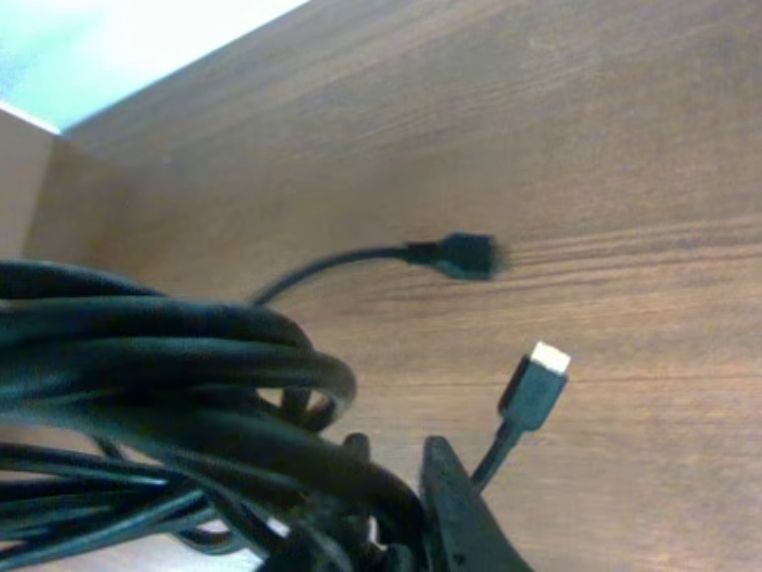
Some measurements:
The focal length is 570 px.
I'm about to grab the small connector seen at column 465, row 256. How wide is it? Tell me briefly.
That'd be about 1.5 inches.
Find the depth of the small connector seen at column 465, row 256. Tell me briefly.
Somewhere near 18.2 inches.
